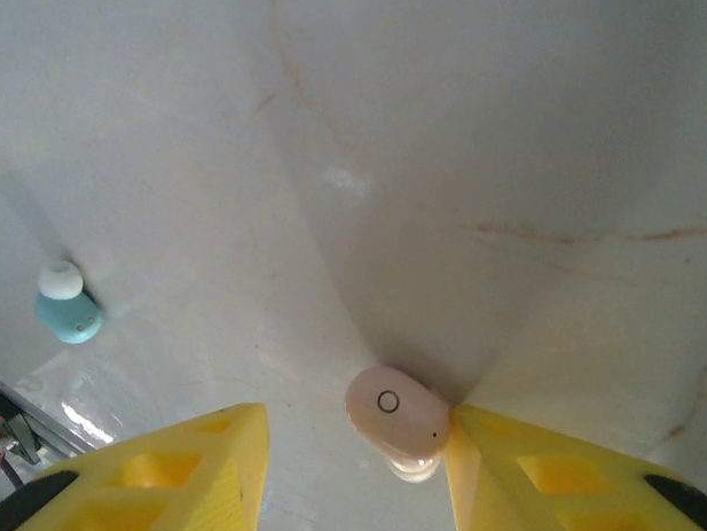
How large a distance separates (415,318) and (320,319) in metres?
0.02

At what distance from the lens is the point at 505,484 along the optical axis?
0.06 m

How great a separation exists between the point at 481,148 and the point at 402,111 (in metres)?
0.01

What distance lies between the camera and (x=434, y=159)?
0.212 ft

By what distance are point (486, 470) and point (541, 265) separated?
32mm

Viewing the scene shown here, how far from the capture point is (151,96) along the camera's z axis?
0.280 ft

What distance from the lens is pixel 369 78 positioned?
0.06 meters

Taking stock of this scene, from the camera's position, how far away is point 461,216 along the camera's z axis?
6.7cm

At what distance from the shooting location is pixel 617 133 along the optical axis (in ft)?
0.17

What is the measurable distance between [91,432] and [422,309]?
24.0 centimetres

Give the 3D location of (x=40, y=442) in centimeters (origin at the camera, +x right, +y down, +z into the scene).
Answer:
(-23.3, 13.2, 33.1)

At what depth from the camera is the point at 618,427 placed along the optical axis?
7.3 cm

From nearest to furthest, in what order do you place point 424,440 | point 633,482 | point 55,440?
point 633,482, point 424,440, point 55,440

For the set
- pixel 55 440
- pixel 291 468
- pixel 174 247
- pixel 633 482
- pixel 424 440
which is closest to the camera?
pixel 633 482

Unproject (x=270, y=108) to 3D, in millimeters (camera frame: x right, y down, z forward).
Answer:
(-14, -26, 74)

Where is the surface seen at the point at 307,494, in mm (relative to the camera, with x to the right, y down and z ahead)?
(-15, 74, 144)

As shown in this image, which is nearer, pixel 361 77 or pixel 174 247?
pixel 361 77

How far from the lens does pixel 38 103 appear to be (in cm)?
10.5

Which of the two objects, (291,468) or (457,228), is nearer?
(457,228)

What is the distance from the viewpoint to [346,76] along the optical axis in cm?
6.4

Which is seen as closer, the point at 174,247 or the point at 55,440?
the point at 174,247

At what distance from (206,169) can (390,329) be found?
4.8 centimetres
